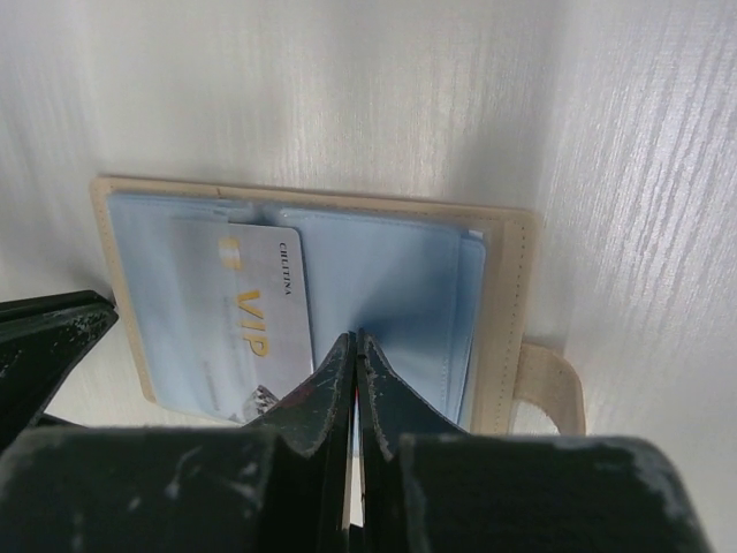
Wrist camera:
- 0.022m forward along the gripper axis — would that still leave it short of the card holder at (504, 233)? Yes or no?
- no
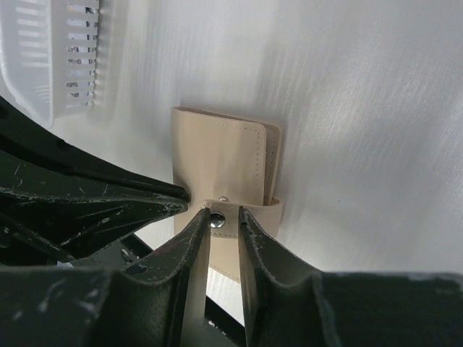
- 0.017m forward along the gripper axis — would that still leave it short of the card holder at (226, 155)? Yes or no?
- yes
